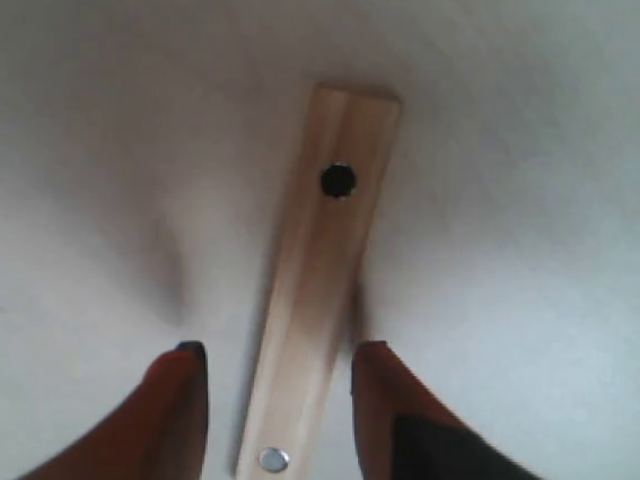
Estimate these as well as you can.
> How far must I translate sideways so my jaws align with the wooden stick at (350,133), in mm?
Right: 14 mm.
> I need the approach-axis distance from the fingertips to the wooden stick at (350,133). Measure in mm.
15 mm.
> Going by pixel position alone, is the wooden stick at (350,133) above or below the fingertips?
Above.
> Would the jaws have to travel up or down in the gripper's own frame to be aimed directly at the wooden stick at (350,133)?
Up.
